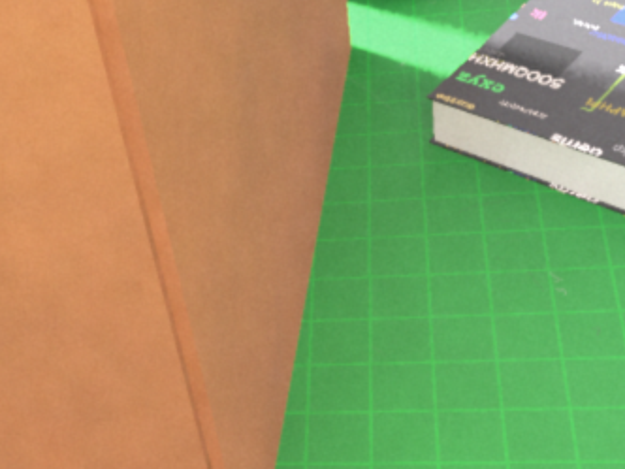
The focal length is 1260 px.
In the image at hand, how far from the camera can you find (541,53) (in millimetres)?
557

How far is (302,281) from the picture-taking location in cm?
49.2

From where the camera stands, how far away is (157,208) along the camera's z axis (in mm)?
298

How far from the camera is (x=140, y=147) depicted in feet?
0.937

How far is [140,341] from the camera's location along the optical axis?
1.076 feet
